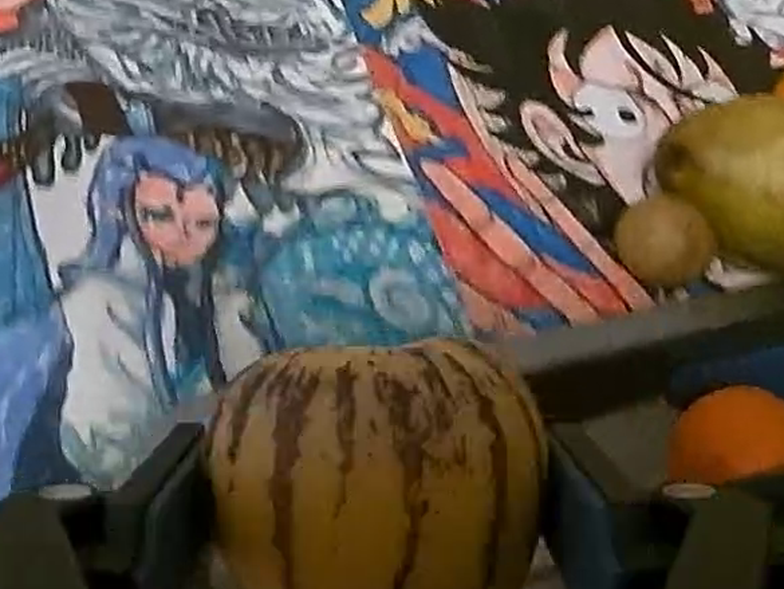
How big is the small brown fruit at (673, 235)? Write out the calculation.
Real size ≈ 2.6 cm
Endpoints: (633, 276), (698, 211)
Apparent size = √((698 - 633)² + (276 - 211)²) = 92 px
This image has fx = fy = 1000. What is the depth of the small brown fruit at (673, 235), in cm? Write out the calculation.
Distance from the camera = focal length × real size / apparent size = 1000 × 2.6 / 92 = 28.3 cm
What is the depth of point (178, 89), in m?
0.269
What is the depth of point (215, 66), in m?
0.281
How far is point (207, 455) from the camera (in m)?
0.138
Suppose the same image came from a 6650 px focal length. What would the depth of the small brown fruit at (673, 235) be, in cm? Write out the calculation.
Distance from the camera = focal length × real size / apparent size = 6650 × 2.6 / 92 = 187.9 cm
